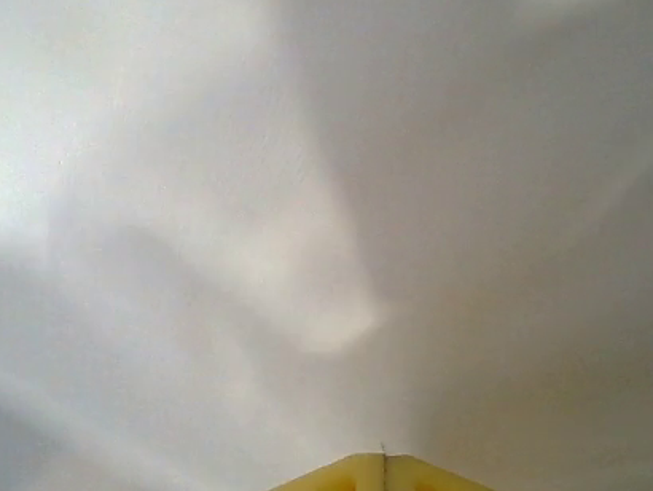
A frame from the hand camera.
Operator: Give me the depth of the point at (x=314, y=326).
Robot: 10.6 cm.
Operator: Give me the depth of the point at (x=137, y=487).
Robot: 18.0 cm.
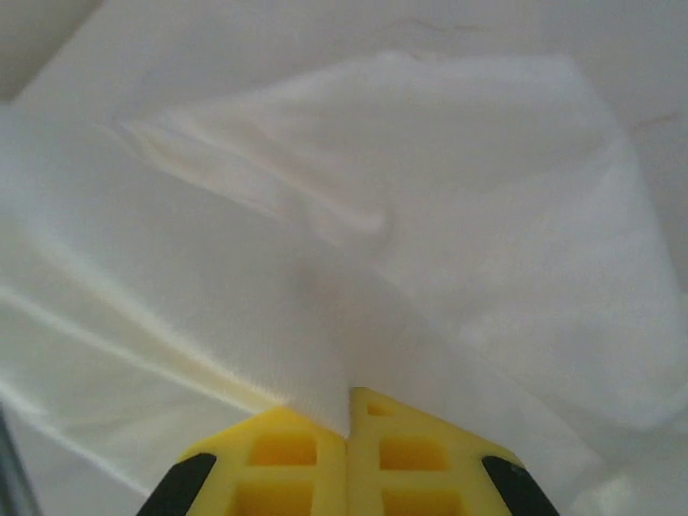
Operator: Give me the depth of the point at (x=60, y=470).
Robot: 26.4 cm.
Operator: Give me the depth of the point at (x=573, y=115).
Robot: 22.8 cm.
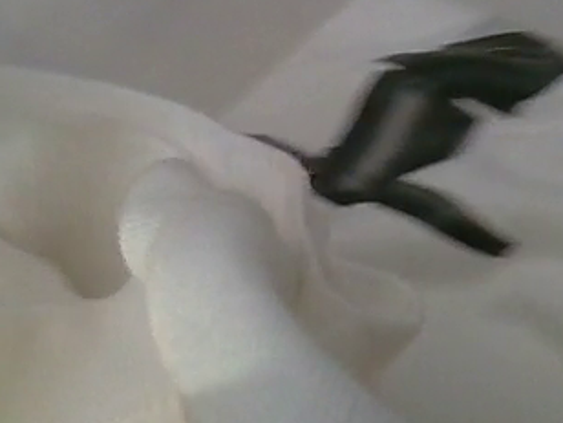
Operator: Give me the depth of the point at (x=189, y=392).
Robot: 7.5 cm.
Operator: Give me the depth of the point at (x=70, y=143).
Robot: 14.3 cm.
